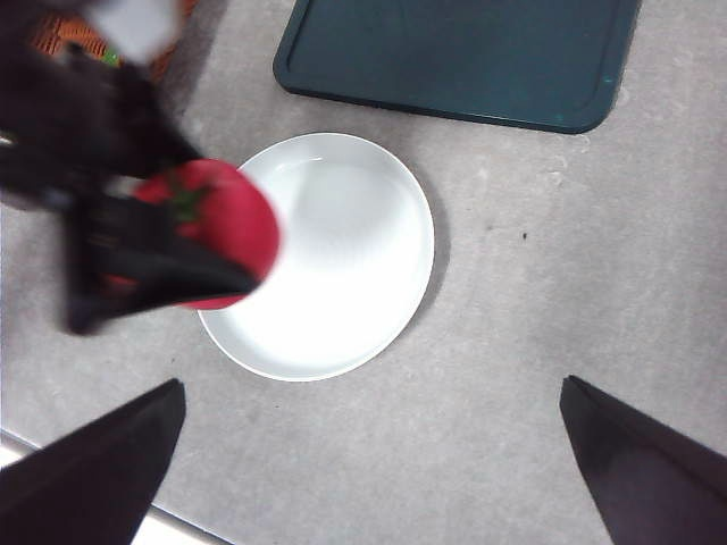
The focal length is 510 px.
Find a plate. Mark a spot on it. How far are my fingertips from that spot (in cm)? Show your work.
Where the fingertips would meet: pixel (376, 394), depth ≈ 12.3 cm
Plate: pixel (344, 288), depth ≈ 36.6 cm
Forward = object depth − fingertip depth = 36.6 − 12.3 = 24.3 cm
Right of the fingertips ≈ -2.1 cm
Down from the fingertips ≈ -1.7 cm
Straight-line distance = √(forward² + right² + down²) = √(24.3² + (-2.1)² + (-1.7)²) = 24.4 cm
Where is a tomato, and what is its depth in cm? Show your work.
Position in the image: (223, 212)
Edges: (170, 171), (275, 255)
Size in the image = √((275 − 170)² + (255 − 171)²) = 134 px
Physical size ≈ 6.5 cm
Depth = focal length × physical size ÷ size in the image = 510 × 6.5 ÷ 134 = 24.7 cm
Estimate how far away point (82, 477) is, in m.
0.086
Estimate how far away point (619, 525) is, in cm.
9.9
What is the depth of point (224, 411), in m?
0.370
